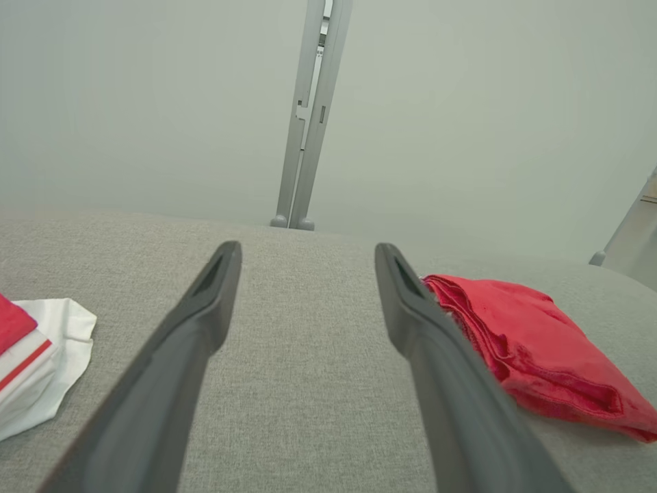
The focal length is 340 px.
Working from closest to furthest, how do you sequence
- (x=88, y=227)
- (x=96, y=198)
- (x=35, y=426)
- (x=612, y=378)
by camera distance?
(x=35, y=426), (x=612, y=378), (x=88, y=227), (x=96, y=198)

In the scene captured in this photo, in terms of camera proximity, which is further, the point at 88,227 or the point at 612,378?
the point at 88,227

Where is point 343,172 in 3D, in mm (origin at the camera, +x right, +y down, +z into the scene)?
(34, -172, 776)

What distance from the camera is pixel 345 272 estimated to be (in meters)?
0.39

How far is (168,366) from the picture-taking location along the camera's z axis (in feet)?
0.20

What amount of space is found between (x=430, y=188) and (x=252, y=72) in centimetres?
49.4

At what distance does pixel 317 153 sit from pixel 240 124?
0.586 feet

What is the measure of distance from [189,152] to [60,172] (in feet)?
0.90

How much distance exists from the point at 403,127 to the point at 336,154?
0.522ft

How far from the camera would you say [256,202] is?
0.77 m

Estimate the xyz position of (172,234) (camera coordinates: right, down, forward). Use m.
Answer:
(-0.187, -0.015, 0.385)

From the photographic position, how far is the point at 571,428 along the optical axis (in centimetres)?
26.9

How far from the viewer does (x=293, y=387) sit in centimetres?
24.0

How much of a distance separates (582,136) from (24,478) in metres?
1.12

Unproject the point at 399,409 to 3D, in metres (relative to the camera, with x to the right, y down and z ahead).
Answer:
(0.050, 0.117, 0.245)

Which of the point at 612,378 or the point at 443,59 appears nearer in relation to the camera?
the point at 612,378

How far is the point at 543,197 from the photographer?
0.92m

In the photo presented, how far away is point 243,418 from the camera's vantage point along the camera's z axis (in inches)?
8.35

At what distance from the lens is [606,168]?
91.2 centimetres

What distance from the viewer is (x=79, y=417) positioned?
186 millimetres

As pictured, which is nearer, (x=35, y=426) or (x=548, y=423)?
(x=35, y=426)

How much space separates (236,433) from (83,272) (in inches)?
8.40

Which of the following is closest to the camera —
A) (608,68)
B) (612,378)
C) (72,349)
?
(72,349)
